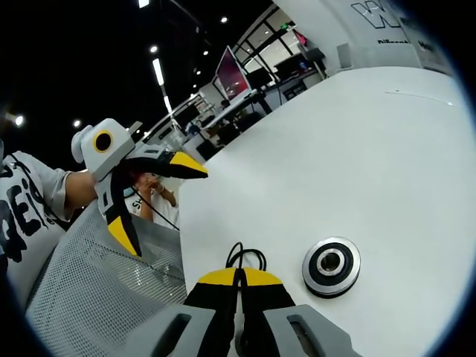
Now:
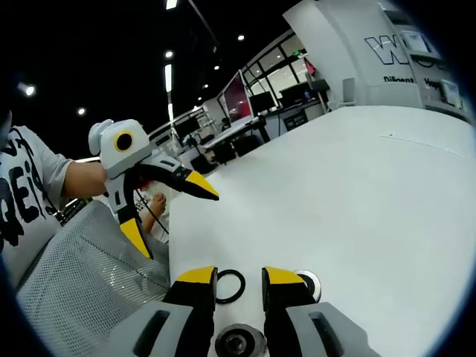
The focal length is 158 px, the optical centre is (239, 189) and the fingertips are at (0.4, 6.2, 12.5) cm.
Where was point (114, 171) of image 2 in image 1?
[100, 173]
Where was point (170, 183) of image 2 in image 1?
[158, 171]
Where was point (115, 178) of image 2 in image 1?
[103, 179]
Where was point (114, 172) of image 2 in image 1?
[100, 173]
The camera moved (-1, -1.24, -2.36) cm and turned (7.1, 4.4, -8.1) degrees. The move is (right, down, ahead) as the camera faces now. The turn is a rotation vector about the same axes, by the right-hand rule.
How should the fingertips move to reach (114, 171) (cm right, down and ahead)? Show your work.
In image 1: (100, 173)
Lens distortion: too large to triangulate
Estimated depth ≈ 16.1 cm
Right of the camera ≈ -16.9 cm
Down from the camera ≈ -2.5 cm
From the fingertips = (right, down, depth) - fingertips = (-16.9, -2.5, 16.1) - (0.4, 6.2, 12.5) = (-17.3, -8.7, 3.6) cm
If I closed now, would that point be between the fingertips? no
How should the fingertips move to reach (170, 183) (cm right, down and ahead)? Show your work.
In image 1: (158, 171)
Lens distortion: too large to triangulate
Estimated depth ≈ 20.1 cm
Right of the camera ≈ -9.5 cm
Down from the camera ≈ -0.9 cm
From the fingertips = (right, down, depth) - fingertips = (-9.5, -0.9, 20.1) - (0.4, 6.2, 12.5) = (-9.9, -7.1, 7.6) cm
If I closed now, would that point be between the fingertips? no
